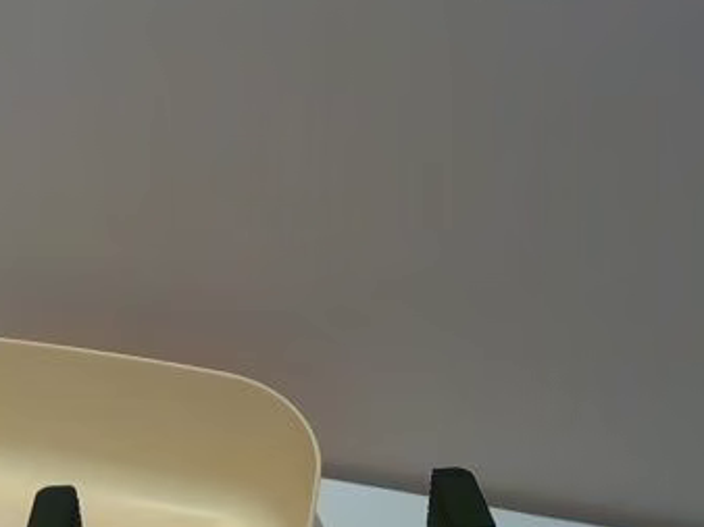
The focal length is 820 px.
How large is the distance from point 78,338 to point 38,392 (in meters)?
0.035

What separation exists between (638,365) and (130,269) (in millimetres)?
228

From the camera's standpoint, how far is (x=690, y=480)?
40.0cm

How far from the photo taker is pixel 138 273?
0.371 meters

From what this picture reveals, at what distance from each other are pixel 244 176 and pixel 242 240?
0.031m

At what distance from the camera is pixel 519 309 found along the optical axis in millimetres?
359

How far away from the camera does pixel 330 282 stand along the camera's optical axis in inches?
14.23

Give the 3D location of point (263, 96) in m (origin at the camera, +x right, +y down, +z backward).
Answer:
(-0.035, -0.064, -0.318)

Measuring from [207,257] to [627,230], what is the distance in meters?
0.172

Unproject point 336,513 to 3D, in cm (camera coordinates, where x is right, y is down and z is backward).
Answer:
(-0.8, 12.3, -39.8)

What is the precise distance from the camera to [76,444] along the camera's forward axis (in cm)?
38.5

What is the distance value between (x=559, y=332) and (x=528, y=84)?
112mm

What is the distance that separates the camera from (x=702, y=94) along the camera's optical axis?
0.305m

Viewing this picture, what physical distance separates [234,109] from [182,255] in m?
0.075

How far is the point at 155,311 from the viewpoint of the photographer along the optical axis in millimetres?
381

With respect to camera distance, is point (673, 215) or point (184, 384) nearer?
point (673, 215)

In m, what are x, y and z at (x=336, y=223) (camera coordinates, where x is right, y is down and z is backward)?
(-0.007, -0.016, -0.345)

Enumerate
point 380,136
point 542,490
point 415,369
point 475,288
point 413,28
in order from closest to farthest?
point 413,28
point 380,136
point 475,288
point 415,369
point 542,490

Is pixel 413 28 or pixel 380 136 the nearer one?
pixel 413 28

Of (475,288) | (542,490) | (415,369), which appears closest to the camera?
(475,288)

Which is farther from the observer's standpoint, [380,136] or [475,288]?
[475,288]

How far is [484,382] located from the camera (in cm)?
38.3

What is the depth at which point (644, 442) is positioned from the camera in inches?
15.40
